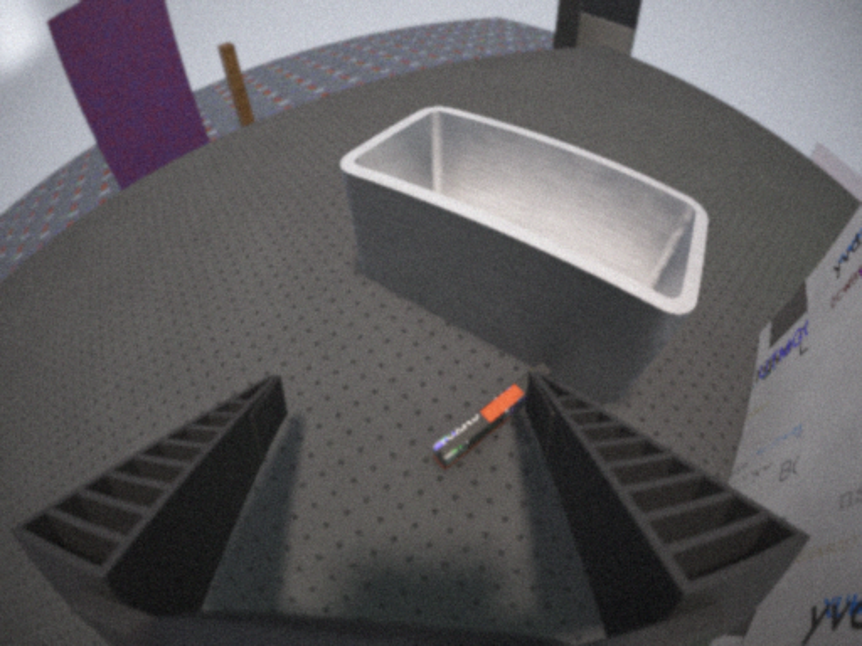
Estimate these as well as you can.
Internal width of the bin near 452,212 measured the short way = 0.073m
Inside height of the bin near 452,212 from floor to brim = 0.067m
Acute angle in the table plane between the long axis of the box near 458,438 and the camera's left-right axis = 38°
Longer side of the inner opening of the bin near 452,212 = 0.153m
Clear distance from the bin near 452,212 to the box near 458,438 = 0.006m
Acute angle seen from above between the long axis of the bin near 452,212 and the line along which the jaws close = 36°
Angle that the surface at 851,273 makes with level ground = 90°
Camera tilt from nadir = 36°
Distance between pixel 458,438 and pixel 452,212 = 0.088m
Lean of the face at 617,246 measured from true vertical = 0°
